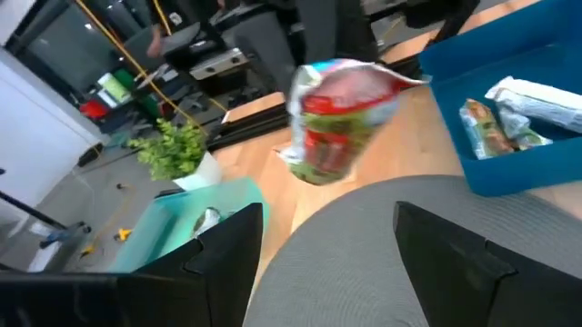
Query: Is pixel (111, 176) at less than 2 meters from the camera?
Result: No.
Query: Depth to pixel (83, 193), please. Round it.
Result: 3.9 meters.
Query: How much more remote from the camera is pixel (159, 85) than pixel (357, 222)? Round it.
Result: 1.7 meters.
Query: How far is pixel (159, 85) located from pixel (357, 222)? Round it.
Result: 2.1 meters.
